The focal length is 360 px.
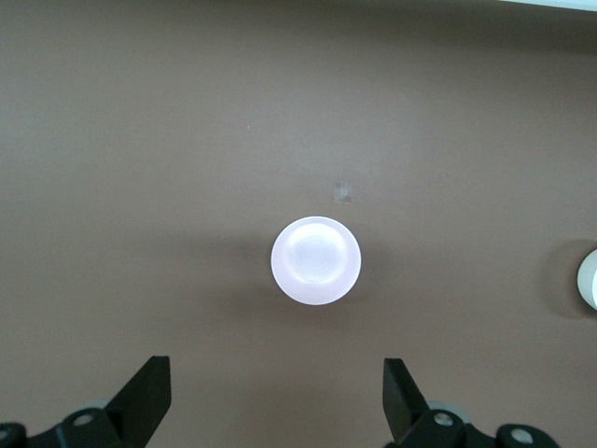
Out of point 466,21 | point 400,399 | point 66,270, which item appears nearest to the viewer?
point 400,399

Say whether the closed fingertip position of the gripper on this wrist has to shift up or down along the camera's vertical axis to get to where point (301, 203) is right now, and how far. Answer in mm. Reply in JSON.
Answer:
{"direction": "up", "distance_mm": 98}

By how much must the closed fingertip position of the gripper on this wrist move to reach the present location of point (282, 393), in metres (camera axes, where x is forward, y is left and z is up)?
(0.381, 0.019, -0.188)

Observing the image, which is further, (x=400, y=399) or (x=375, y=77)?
(x=375, y=77)

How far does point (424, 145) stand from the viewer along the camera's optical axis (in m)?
0.51

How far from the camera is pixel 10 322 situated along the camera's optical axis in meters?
0.54

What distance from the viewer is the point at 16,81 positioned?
50.3 cm

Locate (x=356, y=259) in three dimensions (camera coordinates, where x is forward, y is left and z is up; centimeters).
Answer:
(49.1, -7.5, -4.3)

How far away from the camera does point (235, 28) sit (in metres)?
0.49

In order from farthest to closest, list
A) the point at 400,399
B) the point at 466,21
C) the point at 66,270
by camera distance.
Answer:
the point at 66,270
the point at 466,21
the point at 400,399

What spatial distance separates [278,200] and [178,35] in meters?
0.27

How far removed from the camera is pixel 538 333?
53.0 cm

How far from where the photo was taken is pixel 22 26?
494 mm

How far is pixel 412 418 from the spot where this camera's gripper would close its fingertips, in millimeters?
69

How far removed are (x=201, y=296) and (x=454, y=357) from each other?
386 millimetres

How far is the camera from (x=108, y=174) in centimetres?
51.5

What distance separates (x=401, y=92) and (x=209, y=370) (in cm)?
49.0

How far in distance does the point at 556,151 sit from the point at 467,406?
0.39 meters

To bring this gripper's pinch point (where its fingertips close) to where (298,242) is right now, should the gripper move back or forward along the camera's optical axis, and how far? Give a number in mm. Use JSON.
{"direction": "forward", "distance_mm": 357}

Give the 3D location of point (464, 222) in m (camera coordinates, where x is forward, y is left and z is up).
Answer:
(0.515, -0.233, 0.008)

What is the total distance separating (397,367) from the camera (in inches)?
5.39

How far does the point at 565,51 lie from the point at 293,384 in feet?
1.99

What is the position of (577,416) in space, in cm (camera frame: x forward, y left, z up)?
(54.1, -41.6, -28.4)

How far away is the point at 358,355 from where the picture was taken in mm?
538

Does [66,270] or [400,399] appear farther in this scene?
[66,270]

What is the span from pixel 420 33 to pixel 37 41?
52.6cm

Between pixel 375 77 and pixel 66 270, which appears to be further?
pixel 66 270
